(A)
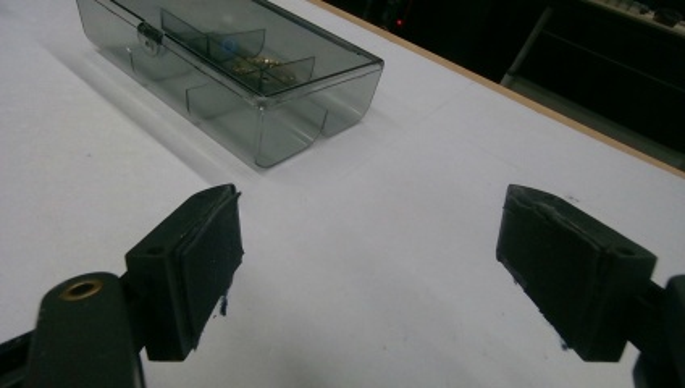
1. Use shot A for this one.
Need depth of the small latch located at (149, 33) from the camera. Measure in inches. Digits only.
7.9
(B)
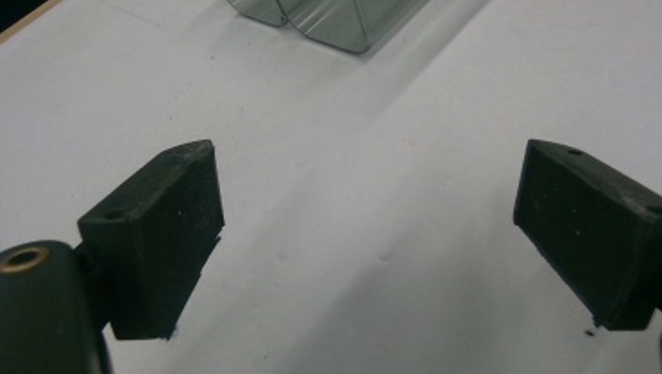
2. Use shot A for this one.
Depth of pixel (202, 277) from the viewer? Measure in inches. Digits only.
2.9
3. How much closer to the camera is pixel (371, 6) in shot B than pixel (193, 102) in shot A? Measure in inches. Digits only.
1.9
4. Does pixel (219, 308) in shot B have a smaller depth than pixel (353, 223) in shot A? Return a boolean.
True
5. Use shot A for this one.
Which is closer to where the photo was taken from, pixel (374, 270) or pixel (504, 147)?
pixel (374, 270)
